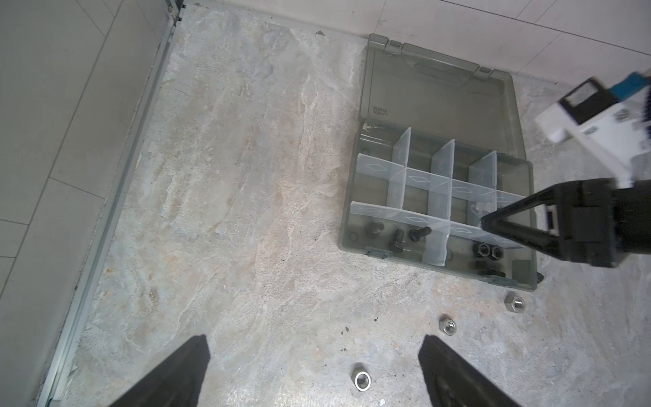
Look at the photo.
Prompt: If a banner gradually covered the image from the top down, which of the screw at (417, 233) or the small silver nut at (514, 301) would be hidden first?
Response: the screw

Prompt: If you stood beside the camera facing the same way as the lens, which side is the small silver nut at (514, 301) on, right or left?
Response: right

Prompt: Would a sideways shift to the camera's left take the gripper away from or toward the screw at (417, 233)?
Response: away from

